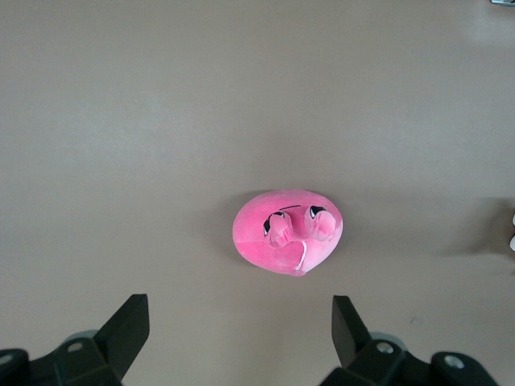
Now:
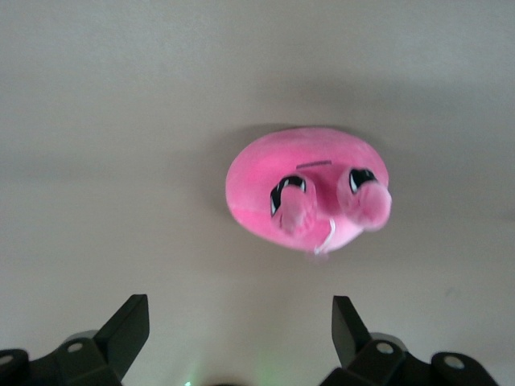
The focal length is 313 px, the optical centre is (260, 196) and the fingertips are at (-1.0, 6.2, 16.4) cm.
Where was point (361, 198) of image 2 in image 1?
[317, 219]
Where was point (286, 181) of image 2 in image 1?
[272, 214]
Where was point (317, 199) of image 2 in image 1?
[292, 225]
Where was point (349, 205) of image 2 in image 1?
[311, 227]
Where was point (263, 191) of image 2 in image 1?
[259, 226]
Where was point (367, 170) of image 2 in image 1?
[322, 207]
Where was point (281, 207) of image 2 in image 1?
[270, 229]
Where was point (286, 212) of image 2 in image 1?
[273, 229]
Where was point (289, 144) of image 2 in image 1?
[274, 197]
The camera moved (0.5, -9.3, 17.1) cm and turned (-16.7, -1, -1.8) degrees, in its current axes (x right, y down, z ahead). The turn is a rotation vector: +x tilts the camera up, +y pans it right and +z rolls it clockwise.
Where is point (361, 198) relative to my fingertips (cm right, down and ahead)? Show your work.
Same point in image 1: (317, 219)
Lens distortion: small
Corrected for the turn = (317, 219) rotated by (16.7, 1, 1.8) degrees = (325, 129)
Parallax in y = 129 - 198 = -69 px
Pixels from centre = 129 - 196 = -67 px
Depth = (focal length × move down - pixels from centre × move ahead) / parallax = (313 × (-9.3) - (-67) × 17.1) / (-69) = (-2910.9 - (-1145.7)) / (-69) = -1765.2 / (-69) = 25.6 cm
Right of the camera = (x - centre x) × depth / focal length = (361 - 260) × 25.6 / 313 = 8.3 cm
Down from the camera = (y - centre y) × depth / focal length = (198 - 196) × 25.6 / 313 = 0.2 cm
From the fingertips = (right, down, depth) - fingertips = (8.3, 0.2, 25.6) - (-1.0, 6.2, 16.4) = (9.3, -6.0, 9.2) cm
If I closed now, would that point be between the fingertips? no
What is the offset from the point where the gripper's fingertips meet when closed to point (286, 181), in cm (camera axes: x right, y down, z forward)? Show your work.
Same point in image 1: (272, 214)
Lens distortion: small
Corrected for the turn = (272, 214) rotated by (16.7, 1, 1.8) degrees = (279, 122)
Parallax in y = 122 - 181 = -59 px
Pixels from centre = 122 - 196 = -74 px
Depth = (focal length × move down - pixels from centre × move ahead) / parallax = (313 × (-9.3) - (-74) × 17.1) / (-59) = (-2910.9 - (-1265.4)) / (-59) = -1645.5 / (-59) = 27.9 cm
Right of the camera = (x - centre x) × depth / focal length = (286 - 260) × 27.9 / 313 = 2.3 cm
Down from the camera = (y - centre y) × depth / focal length = (181 - 196) × 27.9 / 313 = -1.3 cm
From the fingertips = (right, down, depth) - fingertips = (2.3, -1.3, 27.9) - (-1.0, 6.2, 16.4) = (3.3, -7.5, 11.5) cm
If I closed now, would that point be between the fingertips? no
